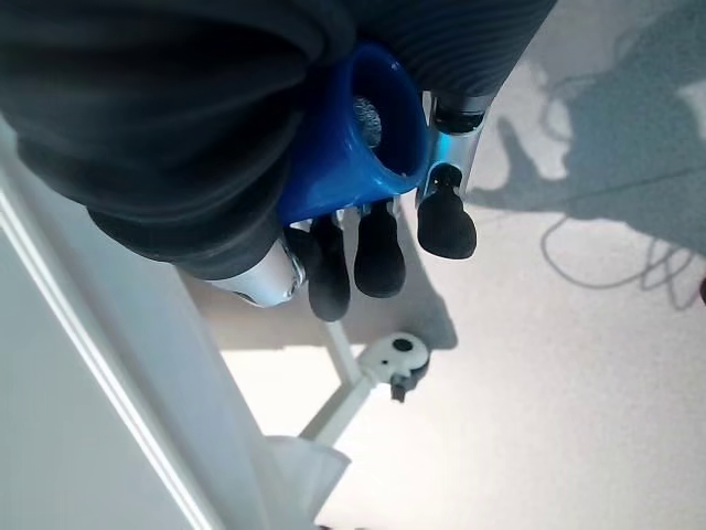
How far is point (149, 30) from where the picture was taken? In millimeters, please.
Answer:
38 millimeters
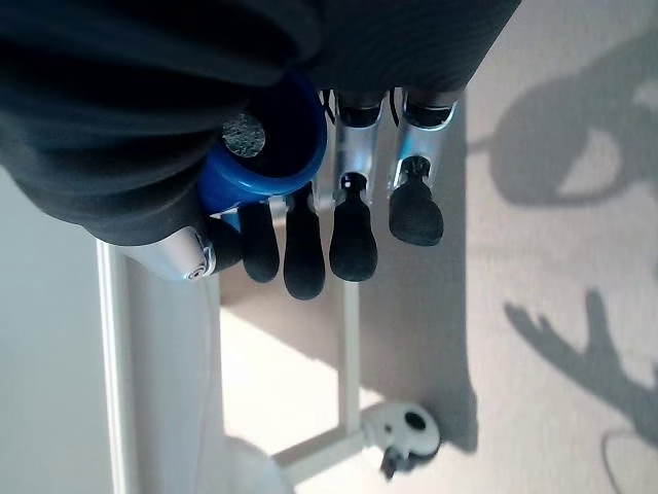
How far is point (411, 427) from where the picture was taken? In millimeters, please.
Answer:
581 millimeters
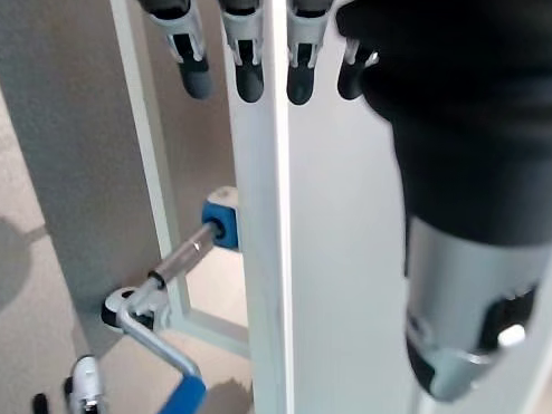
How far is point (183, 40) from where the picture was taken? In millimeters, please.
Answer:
128 millimeters
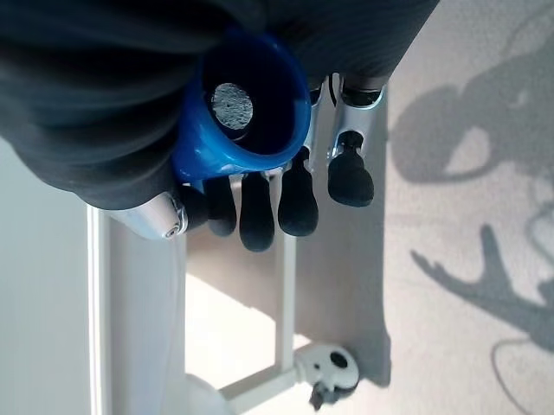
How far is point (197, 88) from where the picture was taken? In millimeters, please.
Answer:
61 millimeters
